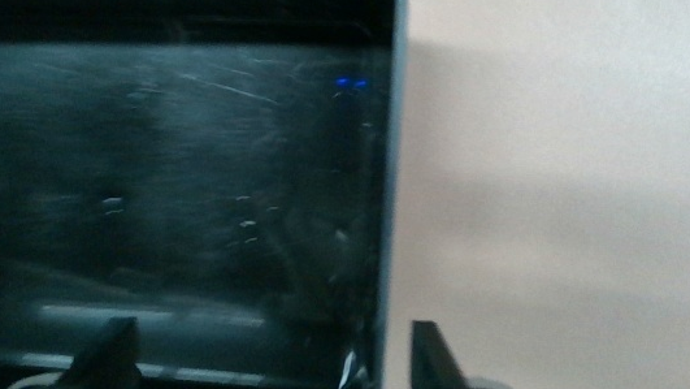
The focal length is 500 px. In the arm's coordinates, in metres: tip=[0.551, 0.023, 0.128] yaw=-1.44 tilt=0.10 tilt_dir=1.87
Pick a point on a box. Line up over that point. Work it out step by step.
Box: pixel (159, 147)
Spot straight below the gripper: (311, 228)
Gap right in the image ≈ -0.088 m
Gap up in the image ≈ 0.046 m
Image right, in the arm's axes = (cos(yaw), sin(yaw)) = (cos(-1.44), sin(-1.44)) = (0.130, -0.991)
Image up, in the arm's axes = (-sin(yaw), cos(yaw)) = (0.991, 0.130)
Move = gap right · image right + gap up · image up = -0.088 · (0.130, -0.991) + 0.046 · (0.991, 0.130) = (0.034, 0.093) m
Goal = tip + move = (0.551, 0.023) + (0.034, 0.093) = (0.585, 0.116) m
Length of the move = √(0.034² + 0.093²) = 0.099 m
Lined up before moving (within 0.02 m)? 0.099 ≥ 0.02, so no
